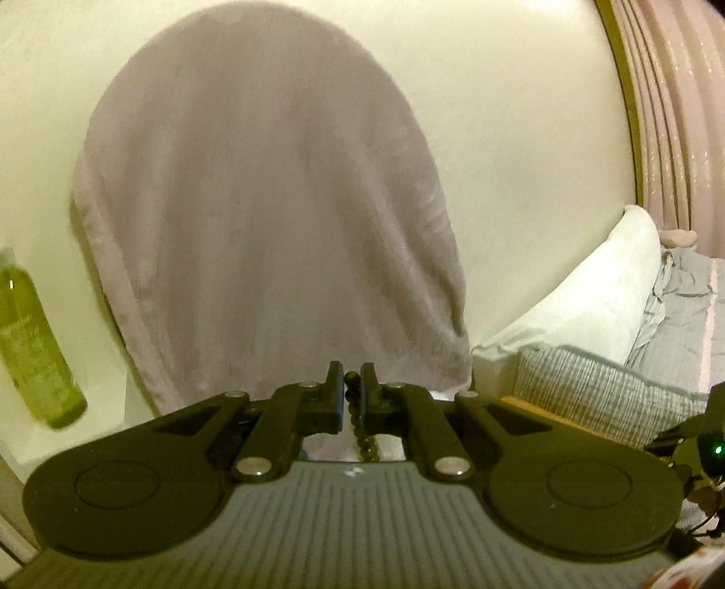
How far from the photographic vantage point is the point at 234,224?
292 millimetres

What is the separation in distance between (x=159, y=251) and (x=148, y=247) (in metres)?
0.011

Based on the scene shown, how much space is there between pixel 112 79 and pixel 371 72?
28.9cm

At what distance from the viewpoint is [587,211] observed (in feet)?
3.002

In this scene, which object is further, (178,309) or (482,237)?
(482,237)

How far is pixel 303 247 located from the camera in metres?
0.334

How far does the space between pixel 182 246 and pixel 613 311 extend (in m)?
0.837

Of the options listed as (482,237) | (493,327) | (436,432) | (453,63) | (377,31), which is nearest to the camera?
(436,432)

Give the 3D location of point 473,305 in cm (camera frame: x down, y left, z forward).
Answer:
(3.2, -21.9, 58.9)

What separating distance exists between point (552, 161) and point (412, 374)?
67.1cm

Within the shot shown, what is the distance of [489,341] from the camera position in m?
0.599

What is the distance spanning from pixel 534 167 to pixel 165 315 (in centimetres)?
76.3

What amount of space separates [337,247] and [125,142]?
23.8 centimetres

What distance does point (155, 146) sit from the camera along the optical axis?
23.7 centimetres

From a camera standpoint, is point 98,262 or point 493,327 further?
point 493,327

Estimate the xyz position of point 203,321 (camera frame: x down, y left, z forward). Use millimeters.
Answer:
(31, 138, 287)

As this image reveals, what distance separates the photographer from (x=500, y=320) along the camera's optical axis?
0.653 m

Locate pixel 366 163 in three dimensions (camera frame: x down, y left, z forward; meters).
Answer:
(-0.138, -0.014, 0.360)

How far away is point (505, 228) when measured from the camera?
615mm

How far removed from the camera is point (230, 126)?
0.273 m

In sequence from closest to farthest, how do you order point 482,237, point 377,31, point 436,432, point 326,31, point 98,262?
point 436,432 < point 98,262 < point 326,31 < point 377,31 < point 482,237

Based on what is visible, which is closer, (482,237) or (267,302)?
(267,302)

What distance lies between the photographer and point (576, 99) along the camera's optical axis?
0.817 m
